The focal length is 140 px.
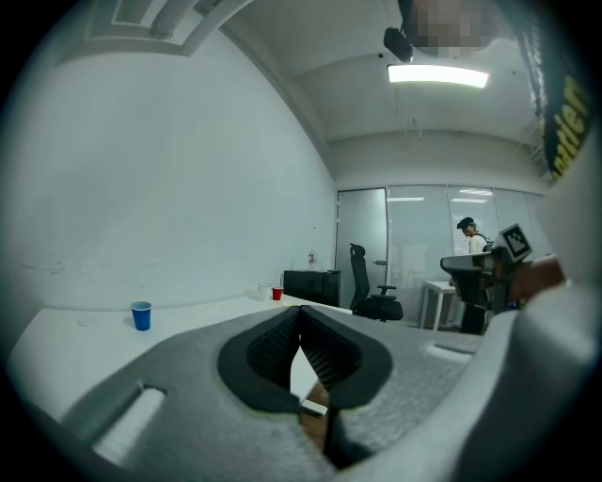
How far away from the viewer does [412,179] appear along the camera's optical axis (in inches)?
79.62

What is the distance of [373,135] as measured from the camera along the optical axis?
2.398m

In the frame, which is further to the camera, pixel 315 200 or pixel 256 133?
pixel 315 200

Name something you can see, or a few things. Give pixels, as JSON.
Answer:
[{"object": "person", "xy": [469, 233]}, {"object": "blue cup", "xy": [141, 315]}]

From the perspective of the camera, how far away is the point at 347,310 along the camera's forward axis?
74.5 cm

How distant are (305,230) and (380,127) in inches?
98.33

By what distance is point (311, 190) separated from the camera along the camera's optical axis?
5.473 feet

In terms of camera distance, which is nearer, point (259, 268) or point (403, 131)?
point (259, 268)

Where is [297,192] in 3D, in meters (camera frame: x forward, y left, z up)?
(1.362, 0.029, 0.468)

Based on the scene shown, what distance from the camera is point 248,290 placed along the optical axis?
852 millimetres

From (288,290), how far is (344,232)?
174.0cm

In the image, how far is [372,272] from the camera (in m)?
2.205

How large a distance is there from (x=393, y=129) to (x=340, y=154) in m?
1.180

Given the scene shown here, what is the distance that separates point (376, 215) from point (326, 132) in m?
1.892

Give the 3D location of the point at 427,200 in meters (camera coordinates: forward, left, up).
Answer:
(1.899, -2.165, 0.678)

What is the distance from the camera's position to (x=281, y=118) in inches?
42.16

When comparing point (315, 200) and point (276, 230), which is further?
point (315, 200)

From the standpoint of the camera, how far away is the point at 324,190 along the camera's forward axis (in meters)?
2.080
